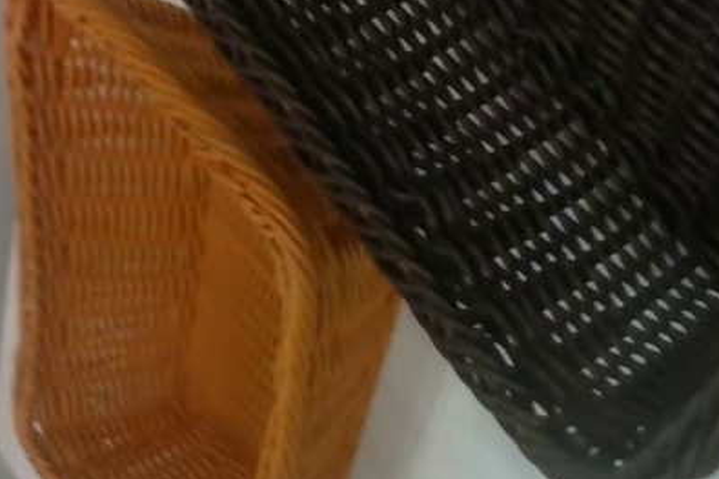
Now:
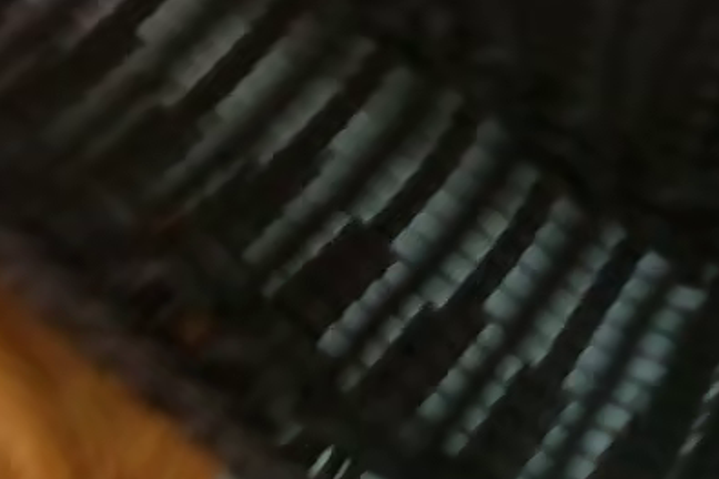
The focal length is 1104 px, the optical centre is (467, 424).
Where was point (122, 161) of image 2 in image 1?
[408, 135]
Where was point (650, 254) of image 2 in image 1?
[701, 267]
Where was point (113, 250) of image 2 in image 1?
[392, 182]
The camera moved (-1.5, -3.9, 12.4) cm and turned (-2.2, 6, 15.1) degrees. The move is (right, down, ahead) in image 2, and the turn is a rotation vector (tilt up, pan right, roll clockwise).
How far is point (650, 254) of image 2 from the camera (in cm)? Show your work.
In image 1: (701, 267)
Lens distortion: small
Corrected for the turn = (701, 267) rotated by (2.2, -6, -15.1) degrees = (531, 186)
Shift in x = 531 - 650 = -119 px
Pixels from centre = 531 - 467 = 64 px
Depth = (focal length · move right - pixels from centre · move ahead) / shift = (1104 · (-1.5) - 64 · 12.4) / (-119) = (-1656 - 793.6) / (-119) = -2449.6 / (-119) = 20.6 cm
